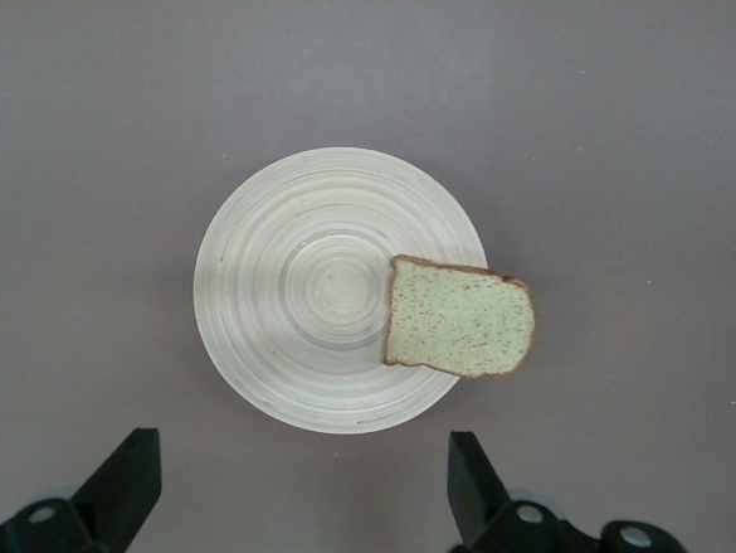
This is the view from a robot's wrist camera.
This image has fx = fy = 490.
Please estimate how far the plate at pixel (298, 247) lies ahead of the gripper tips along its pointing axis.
35.0 cm
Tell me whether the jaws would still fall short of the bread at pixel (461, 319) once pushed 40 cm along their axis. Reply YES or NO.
NO
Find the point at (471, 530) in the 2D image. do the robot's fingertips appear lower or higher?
higher
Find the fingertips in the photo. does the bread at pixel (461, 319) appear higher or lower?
higher
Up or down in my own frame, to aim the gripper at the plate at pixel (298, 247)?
up
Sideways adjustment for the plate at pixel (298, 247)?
3.0 cm to the left
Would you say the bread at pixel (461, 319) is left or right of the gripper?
right
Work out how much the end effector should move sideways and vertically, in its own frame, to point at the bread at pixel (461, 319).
13.2 cm to the right, 2.8 cm down
